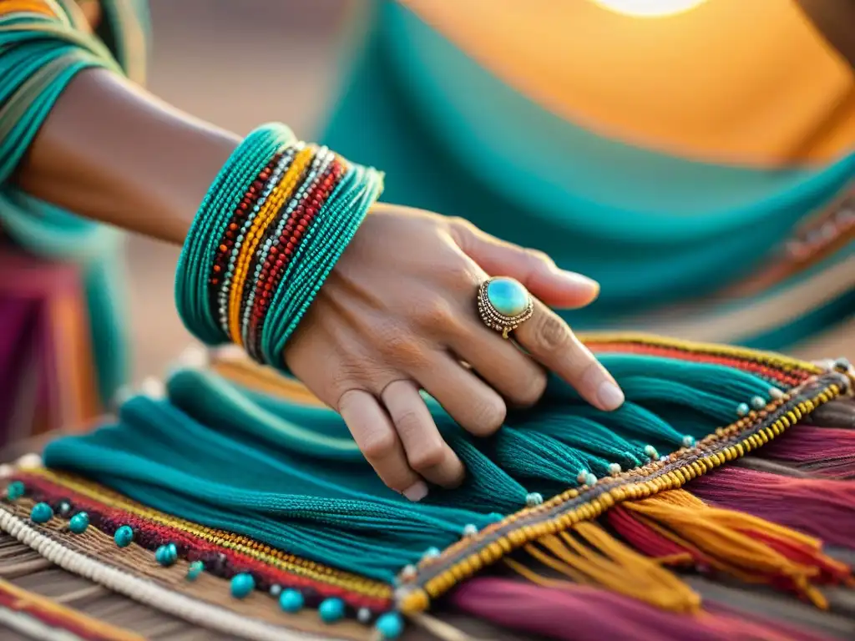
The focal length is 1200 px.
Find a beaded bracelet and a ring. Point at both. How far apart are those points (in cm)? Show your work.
Beaded bracelet: pixel (268, 240), depth ≈ 48.8 cm
Ring: pixel (503, 305), depth ≈ 47.9 cm
Offset across the image ≈ 9.9 cm
Depth offset = 48.8 - 47.9 = 0.9 cm
Total distance = sqrt(offset across the image^2 + depth offset^2) = sqrt(9.9^2 + 0.9^2) = 9.9 cm
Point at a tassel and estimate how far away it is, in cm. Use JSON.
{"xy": [741, 542], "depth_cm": 42.7}
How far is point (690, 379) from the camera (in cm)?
50.4
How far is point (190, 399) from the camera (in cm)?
57.2
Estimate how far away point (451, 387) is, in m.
0.480
